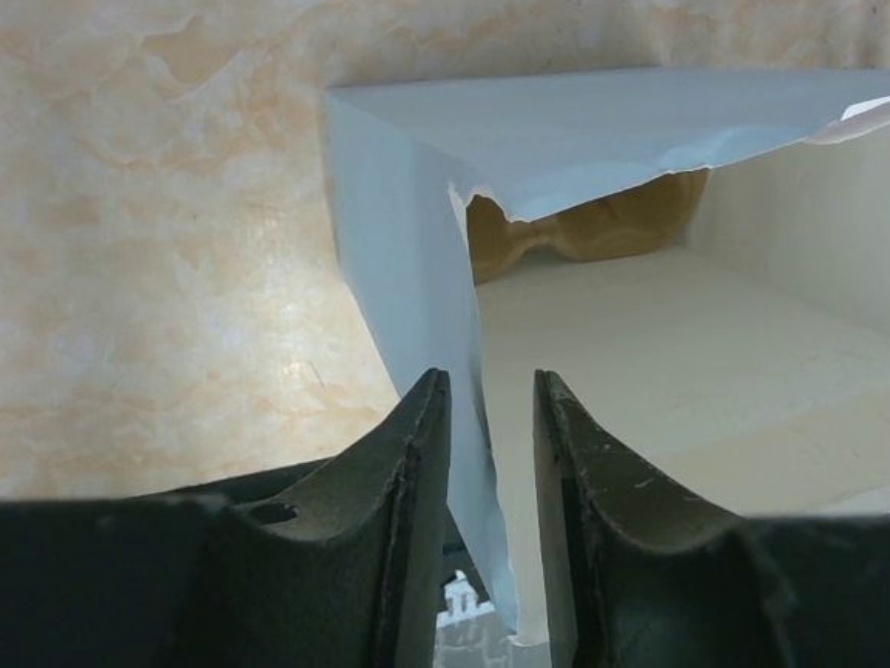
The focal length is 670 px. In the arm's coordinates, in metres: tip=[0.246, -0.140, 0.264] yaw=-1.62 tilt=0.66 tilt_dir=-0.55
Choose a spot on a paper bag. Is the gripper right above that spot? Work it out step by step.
Paper bag: at (853, 355)
Going straight down, the gripper lands at: (342, 214)
Gap right in the picture ~ 0.183 m
Gap up in the picture ~ -0.042 m
Picture right, in the arm's axes = (cos(yaw), sin(yaw)) = (cos(-1.62), sin(-1.62)) = (-0.049, -0.999)
Picture up, in the arm's axes = (-sin(yaw), cos(yaw)) = (0.999, -0.049)
Move = gap right * picture right + gap up * picture up = 0.183 * (-0.049, -0.999) + (-0.042) * (0.999, -0.049) = (-0.051, -0.181) m
New position = tip + move = (0.246, -0.140) + (-0.051, -0.181) = (0.195, -0.321) m
Length of the move = sqrt((-0.051)**2 + (-0.181)**2) = 0.188 m
Lined up (within 0.02 m)? 0.188 >= 0.02, so no
